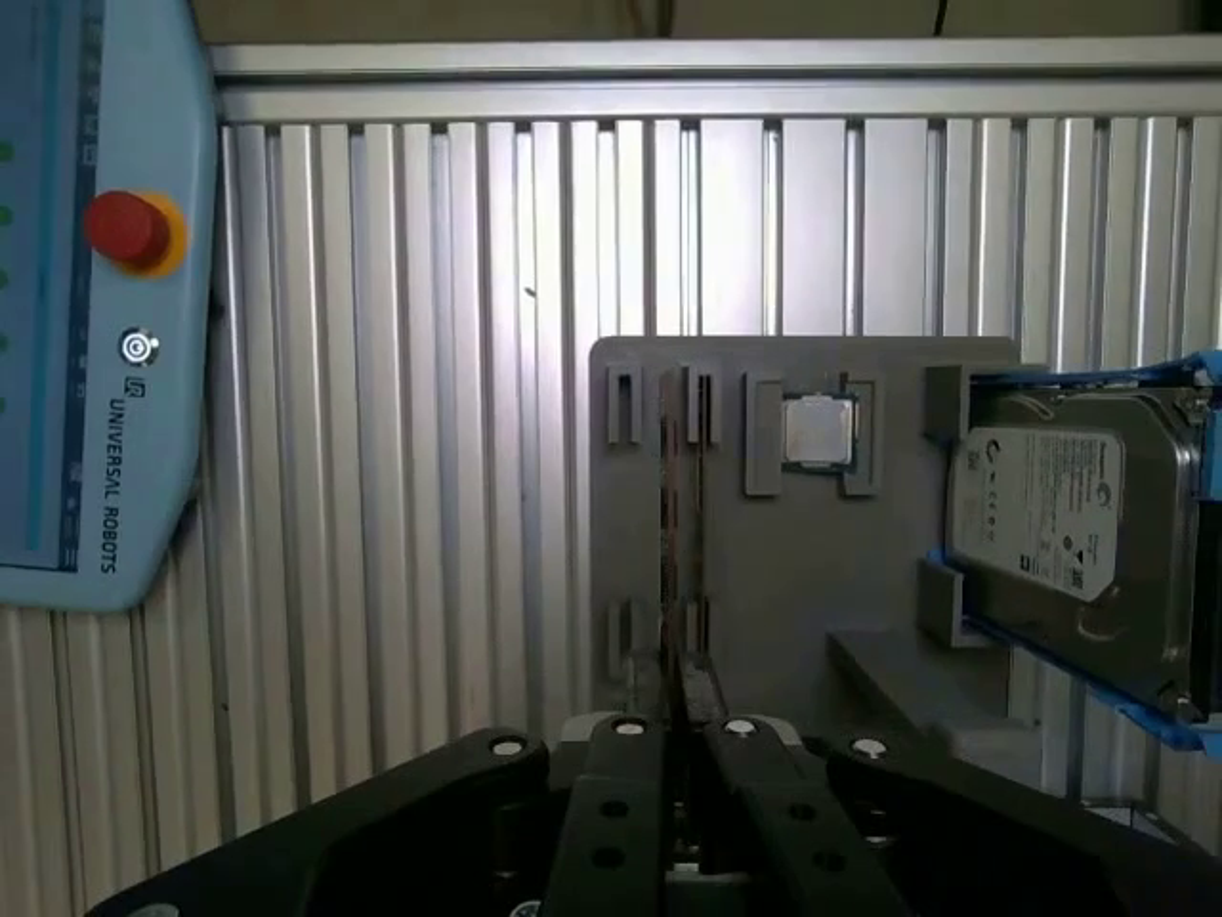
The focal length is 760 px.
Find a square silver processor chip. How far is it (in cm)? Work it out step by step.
Position in the image: (821, 428)
Endpoints: (820, 394), (820, 469)
Size in the image = 469 - 394 = 75 px
True size ≈ 3.5 cm
Depth = focal length * true size / size in the image = 760 * 3.5 / 75 = 35.5 cm
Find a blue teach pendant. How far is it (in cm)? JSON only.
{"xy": [98, 384], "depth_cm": 33.3}
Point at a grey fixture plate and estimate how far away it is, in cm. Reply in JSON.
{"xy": [766, 612], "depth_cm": 36.7}
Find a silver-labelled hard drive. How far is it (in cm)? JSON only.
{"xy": [1060, 535], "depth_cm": 27.3}
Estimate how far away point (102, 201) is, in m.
0.31
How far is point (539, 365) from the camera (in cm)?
36.5
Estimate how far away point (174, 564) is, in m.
0.37
